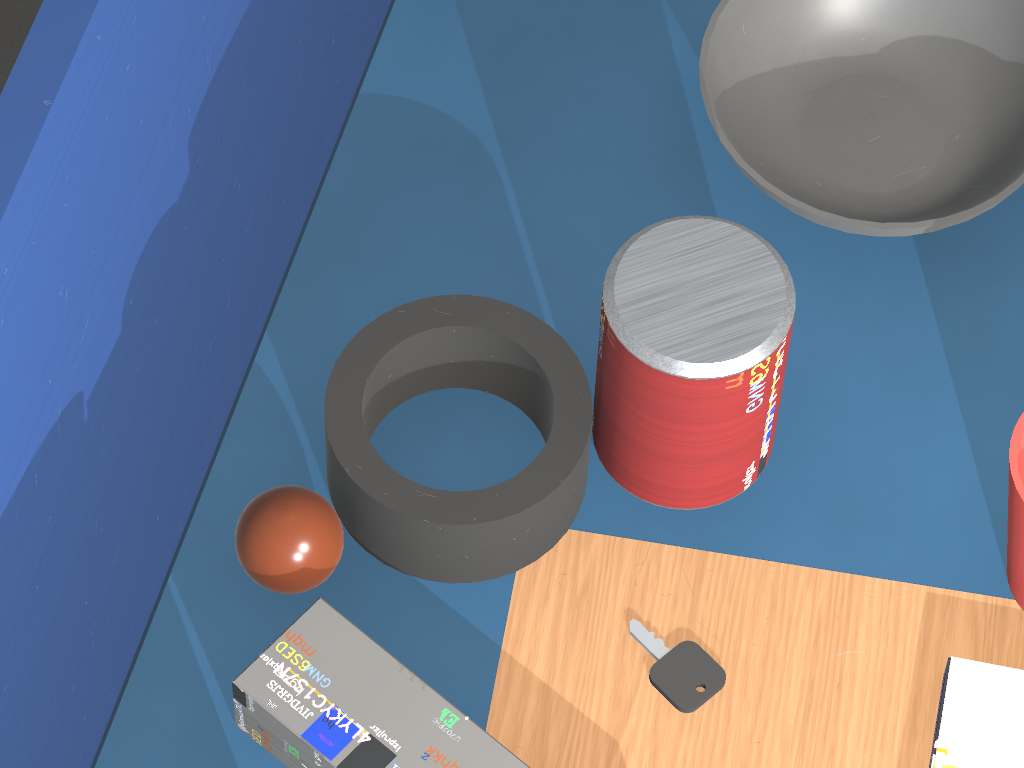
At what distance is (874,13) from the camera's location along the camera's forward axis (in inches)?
62.76

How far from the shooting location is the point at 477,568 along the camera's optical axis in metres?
1.452

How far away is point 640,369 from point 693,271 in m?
0.044

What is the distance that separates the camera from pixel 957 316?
1.532 metres

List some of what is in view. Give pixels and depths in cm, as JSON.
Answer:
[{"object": "bowl", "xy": [871, 107], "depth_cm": 158.1}, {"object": "ball", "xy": [289, 539], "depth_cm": 142.4}]

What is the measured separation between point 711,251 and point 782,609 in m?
0.150

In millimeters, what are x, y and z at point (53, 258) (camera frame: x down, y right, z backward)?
(-49, -178, -1428)

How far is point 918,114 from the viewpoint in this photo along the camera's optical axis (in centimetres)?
158.0

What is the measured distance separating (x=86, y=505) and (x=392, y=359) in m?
0.191

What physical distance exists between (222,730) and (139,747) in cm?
3.3

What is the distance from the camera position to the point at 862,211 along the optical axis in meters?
1.551

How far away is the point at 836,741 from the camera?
4.689 ft

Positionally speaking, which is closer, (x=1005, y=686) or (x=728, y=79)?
(x=1005, y=686)

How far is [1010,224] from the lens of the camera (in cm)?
155.7

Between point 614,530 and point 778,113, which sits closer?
point 614,530

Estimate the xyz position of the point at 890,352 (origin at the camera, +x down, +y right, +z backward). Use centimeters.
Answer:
(-1.3, 15.7, -152.2)

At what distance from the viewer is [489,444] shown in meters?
1.495

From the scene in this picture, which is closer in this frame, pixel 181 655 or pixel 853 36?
pixel 181 655
